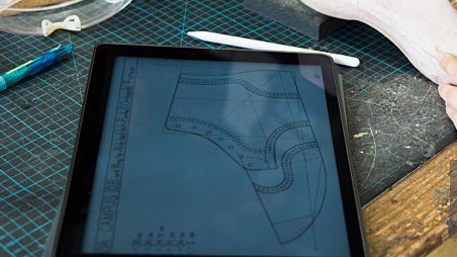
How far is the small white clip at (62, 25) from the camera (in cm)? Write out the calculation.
Edges: (41, 28), (81, 22)
Actual size: about 4.6 cm
Size in pixels = sqrt((81 - 41)^2 + (28 - 22)^2) = 40 px
Focal length: about 820 px
Depth = focal length * actual size / size in pixels = 820 * 4.6 / 40 = 94.3 cm
